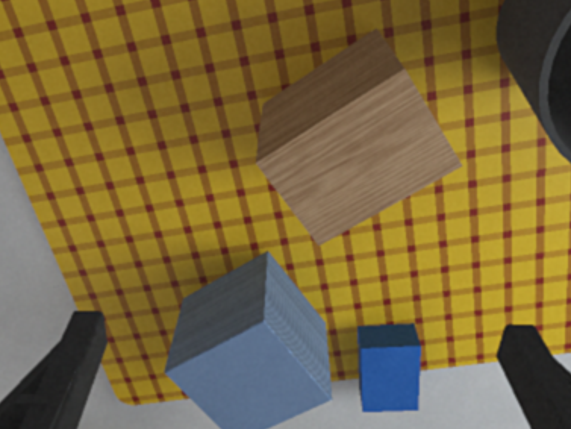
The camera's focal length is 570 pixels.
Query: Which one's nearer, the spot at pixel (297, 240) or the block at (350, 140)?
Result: Comparing the spot at pixel (297, 240) and the block at (350, 140), the smaller distance from the camera belongs to the block at (350, 140).
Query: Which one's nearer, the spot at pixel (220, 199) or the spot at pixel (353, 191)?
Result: Comparing the spot at pixel (220, 199) and the spot at pixel (353, 191), the smaller distance from the camera belongs to the spot at pixel (353, 191).
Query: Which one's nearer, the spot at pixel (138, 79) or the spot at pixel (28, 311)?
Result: Comparing the spot at pixel (138, 79) and the spot at pixel (28, 311), the smaller distance from the camera belongs to the spot at pixel (138, 79).
